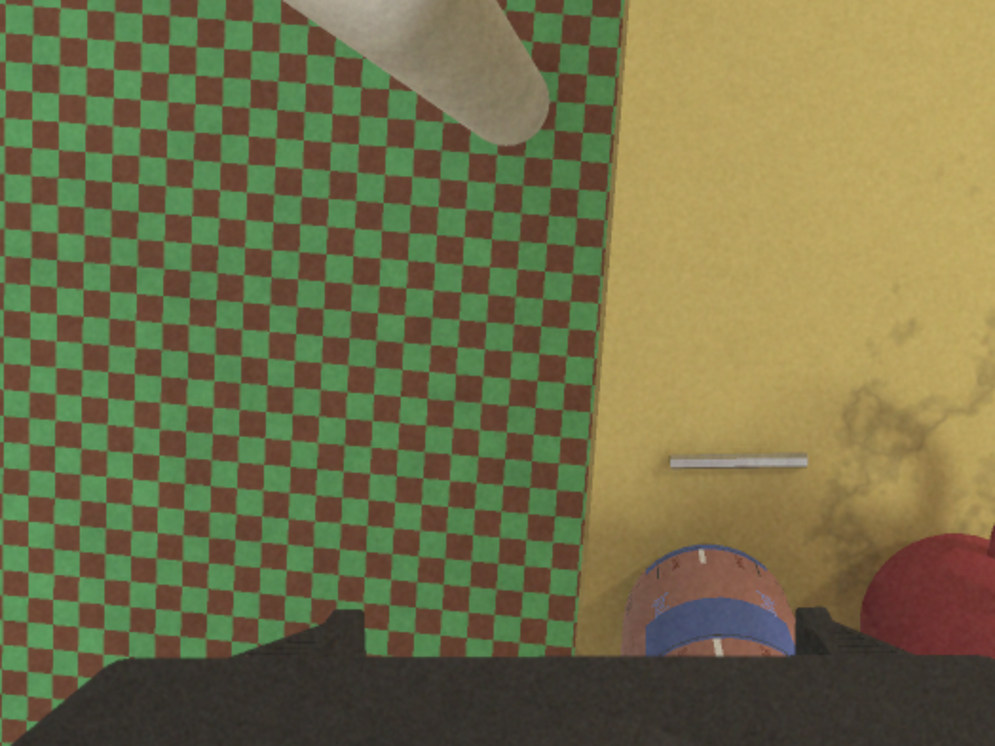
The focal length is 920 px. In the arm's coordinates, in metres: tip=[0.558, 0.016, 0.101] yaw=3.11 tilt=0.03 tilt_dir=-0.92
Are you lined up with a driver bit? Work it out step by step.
Driver bit: at (737, 460)
Spot straight below the gripper: (617, 436)
Error right in the image ≈ 0.046 m
Error up in the image ≈ -0.009 m
Image right, in the arm's axes = (cos(yaw), sin(yaw)) = (cos(3.11), sin(3.11)) = (-1.000, 0.032)
Image up, in the arm's axes = (-sin(yaw), cos(yaw)) = (-0.032, -1.000)
Move = error right * image right + error up * image up = 0.046 * (-1.000, 0.032) + (-0.009) * (-0.032, -1.000) = (-0.046, 0.010) m
New position = tip + move = (0.558, 0.016) + (-0.046, 0.010) = (0.512, 0.026) m
Length of the move = sqrt((-0.046)^2 + 0.010^2) = 0.047 m
Lined up (within 0.02 m)? 0.047 >= 0.02, so no
